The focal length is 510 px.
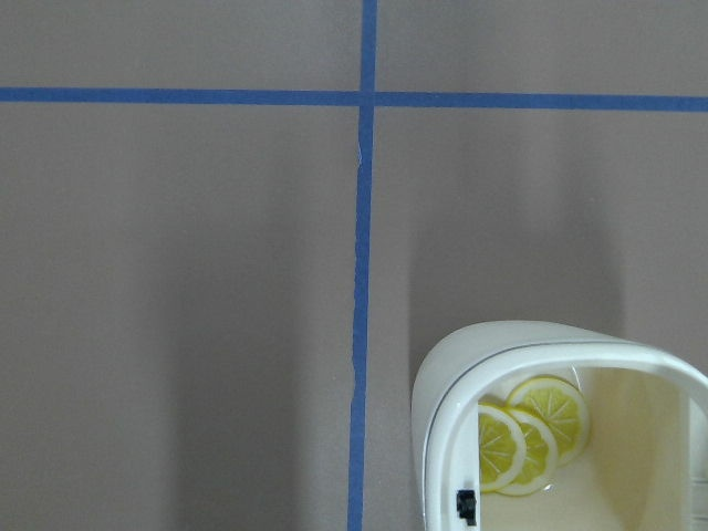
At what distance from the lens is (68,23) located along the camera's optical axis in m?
0.356

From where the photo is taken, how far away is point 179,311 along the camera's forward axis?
13.98 inches

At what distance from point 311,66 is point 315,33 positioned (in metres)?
0.023

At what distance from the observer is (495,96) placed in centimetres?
34.8

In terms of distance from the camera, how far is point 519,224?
0.348 metres

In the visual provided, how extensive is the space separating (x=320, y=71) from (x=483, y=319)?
0.203m

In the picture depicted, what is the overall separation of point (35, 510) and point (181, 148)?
275 mm

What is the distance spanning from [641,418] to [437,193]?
7.34 inches

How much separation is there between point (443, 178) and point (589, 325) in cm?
14.1

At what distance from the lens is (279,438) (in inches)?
13.93

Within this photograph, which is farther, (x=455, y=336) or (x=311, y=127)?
(x=311, y=127)

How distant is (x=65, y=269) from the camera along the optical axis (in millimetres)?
357

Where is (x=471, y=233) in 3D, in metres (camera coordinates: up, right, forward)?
(0.020, 0.079, 0.349)

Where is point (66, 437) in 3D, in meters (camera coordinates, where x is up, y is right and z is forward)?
(-0.122, -0.202, 0.358)

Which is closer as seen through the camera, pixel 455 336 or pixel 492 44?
pixel 455 336

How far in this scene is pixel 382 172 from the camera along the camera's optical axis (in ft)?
1.149

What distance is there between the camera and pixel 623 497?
324 mm

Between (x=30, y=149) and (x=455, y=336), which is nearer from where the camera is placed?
(x=455, y=336)

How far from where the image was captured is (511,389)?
1.115ft

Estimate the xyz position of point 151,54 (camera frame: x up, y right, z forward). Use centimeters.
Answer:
(14.5, -14.2, 35.4)

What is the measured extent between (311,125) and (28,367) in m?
0.261
